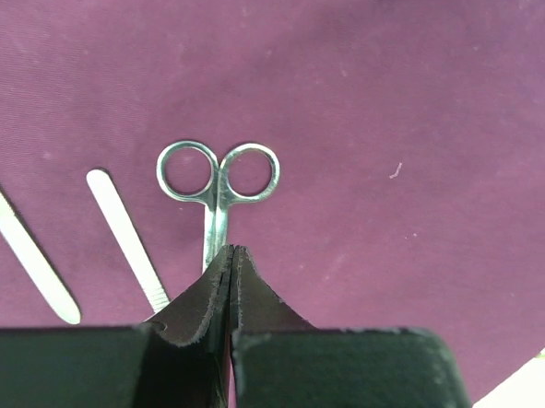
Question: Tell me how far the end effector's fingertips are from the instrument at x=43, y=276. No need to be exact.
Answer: 9 centimeters

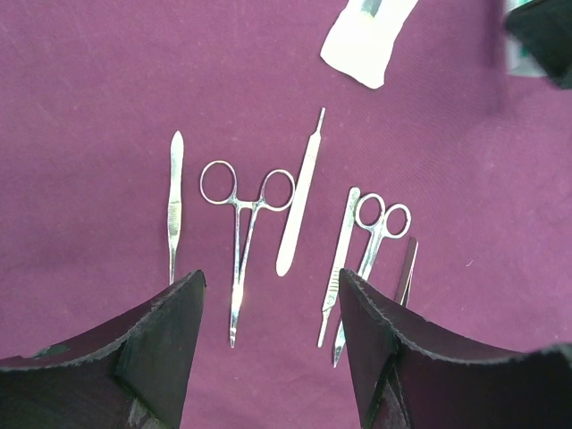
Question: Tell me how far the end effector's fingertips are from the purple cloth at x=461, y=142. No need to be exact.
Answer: 22 centimeters

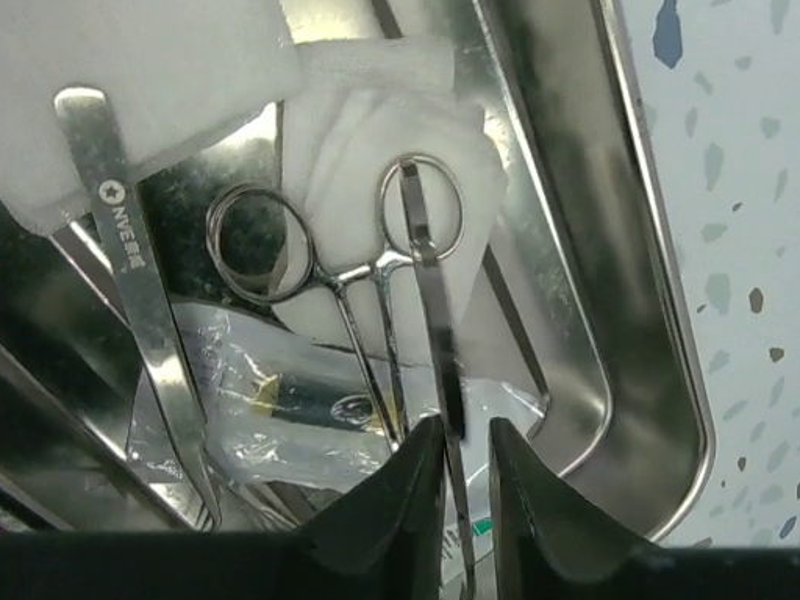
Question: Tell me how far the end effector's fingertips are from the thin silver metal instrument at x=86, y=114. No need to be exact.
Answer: 10 centimeters

